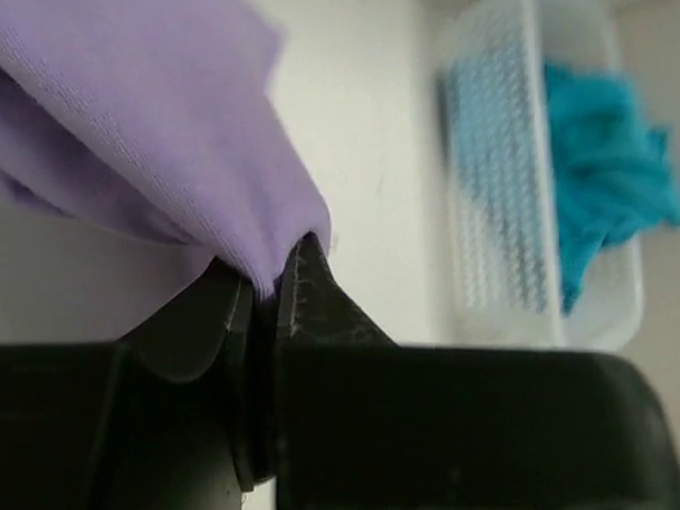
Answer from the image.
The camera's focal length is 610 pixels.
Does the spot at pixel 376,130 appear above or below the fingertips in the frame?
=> above
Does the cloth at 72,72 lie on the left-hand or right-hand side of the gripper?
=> left
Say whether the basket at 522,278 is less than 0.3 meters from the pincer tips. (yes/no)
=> no
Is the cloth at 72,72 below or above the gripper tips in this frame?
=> above
